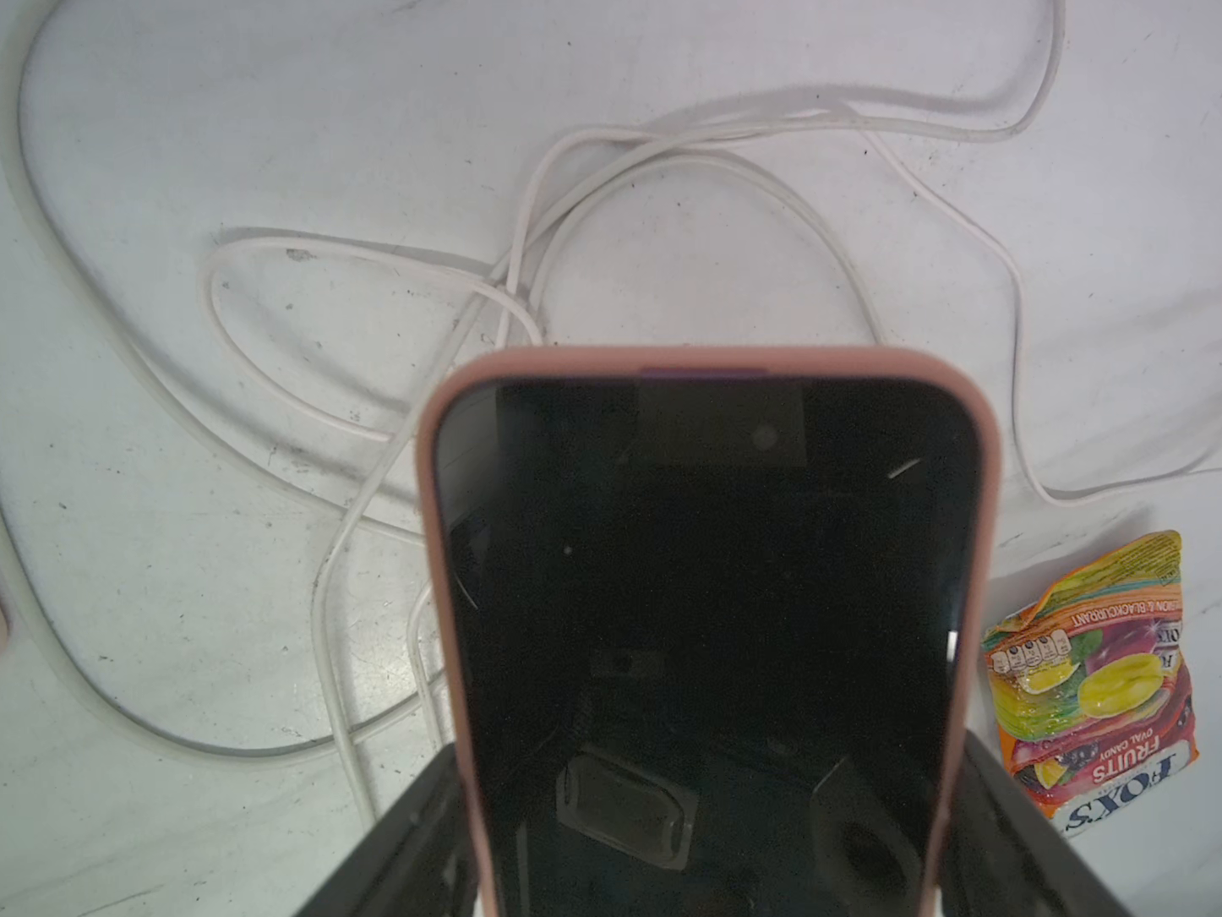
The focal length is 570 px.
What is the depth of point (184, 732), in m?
0.218
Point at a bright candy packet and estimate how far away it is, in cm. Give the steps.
Position in the image: (1087, 666)
Edge pixels: (1077, 571), (1121, 807)
Span in the image = sqrt((1121 - 1077)^2 + (807 - 571)^2) = 240 px
Real span ≈ 13.4 cm
Depth = focal length * real span / span in the image = 570 * 13.4 / 240 = 31.8 cm
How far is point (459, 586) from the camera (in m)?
0.077
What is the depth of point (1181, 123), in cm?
29.5
